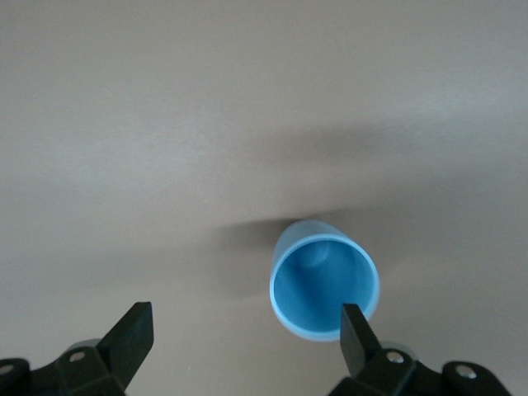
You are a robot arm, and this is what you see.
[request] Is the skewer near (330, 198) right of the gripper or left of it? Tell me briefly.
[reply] No skewer in view, so I can't say.
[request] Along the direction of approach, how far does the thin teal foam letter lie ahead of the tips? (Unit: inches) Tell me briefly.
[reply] There isn't a thin teal foam letter in this view.
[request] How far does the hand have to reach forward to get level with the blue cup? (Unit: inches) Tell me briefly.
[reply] The approach-axis offset between the TCP and the blue cup is 4.9 inches.
